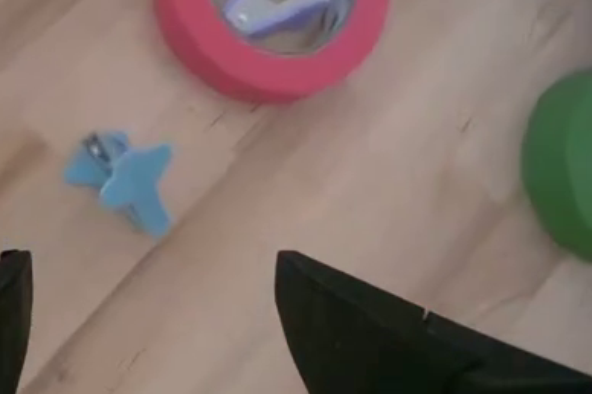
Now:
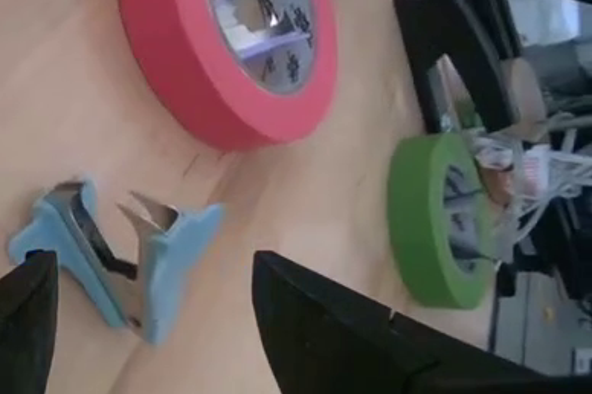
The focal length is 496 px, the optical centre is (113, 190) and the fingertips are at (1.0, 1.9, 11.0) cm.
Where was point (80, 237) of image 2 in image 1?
[101, 168]
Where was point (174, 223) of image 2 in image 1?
[120, 156]
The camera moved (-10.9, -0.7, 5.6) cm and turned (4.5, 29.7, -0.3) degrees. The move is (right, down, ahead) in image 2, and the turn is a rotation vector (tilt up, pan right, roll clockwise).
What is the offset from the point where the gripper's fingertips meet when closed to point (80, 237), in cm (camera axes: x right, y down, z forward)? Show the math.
Match in image 1: (101, 168)
Lens distortion: small
Corrected for the turn = (101, 168) rotated by (-4.5, -29.7, 0.3) degrees = (-186, 207)
Disparity in x = -186 - 80 = -266 px
Pixels from centre = -186 - 113 = -299 px
Depth = (focal length · move right - pixels from centre · move ahead) / disparity = (496 · (-10.9) - (-299) · 5.6) / (-266) = (-5406.4 - (-1674.4)) / (-266) = -3732 / (-266) = 14.0 cm
Right of the camera = (x - centre x) · depth / focal length = (80 - 113) · 14.0 / 496 = -0.9 cm
Down from the camera = (y - centre y) · depth / focal length = (237 - 190) · 14.0 / 496 = 1.3 cm
From the fingertips = (right, down, depth) - fingertips = (-0.9, 1.3, 14.0) - (1.0, 1.9, 11.0) = (-1.9, -0.6, 3.0) cm
Between the fingers? no
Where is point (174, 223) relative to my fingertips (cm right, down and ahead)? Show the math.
Match in image 1: (120, 156)
Lens distortion: small
Corrected for the turn = (120, 156) rotated by (-4.5, -29.7, 0.3) degrees = (-160, 193)
Disparity in x = -160 - 174 = -334 px
Pixels from centre = -160 - 113 = -273 px
Depth = (focal length · move right - pixels from centre · move ahead) / disparity = (496 · (-10.9) - (-273) · 5.6) / (-334) = (-5406.4 - (-1528.8)) / (-334) = -3877.6 / (-334) = 11.6 cm
Right of the camera = (x - centre x) · depth / focal length = (174 - 113) · 11.6 / 496 = 1.4 cm
Down from the camera = (y - centre y) · depth / focal length = (223 - 190) · 11.6 / 496 = 0.8 cm
From the fingertips = (right, down, depth) - fingertips = (1.4, 0.8, 11.6) - (1.0, 1.9, 11.0) = (0.4, -1.1, 0.6) cm
Between the fingers? maybe
